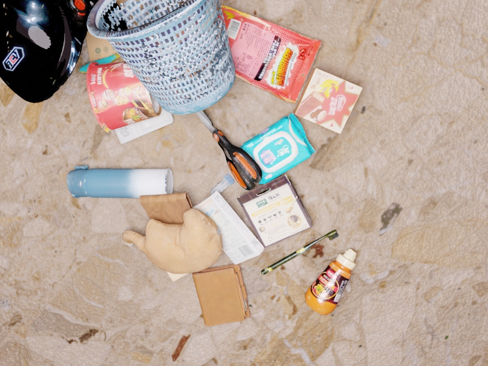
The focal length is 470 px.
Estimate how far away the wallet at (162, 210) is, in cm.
97.1
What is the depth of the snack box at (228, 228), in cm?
97.2
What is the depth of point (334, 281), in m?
0.94
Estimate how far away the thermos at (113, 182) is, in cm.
98.1
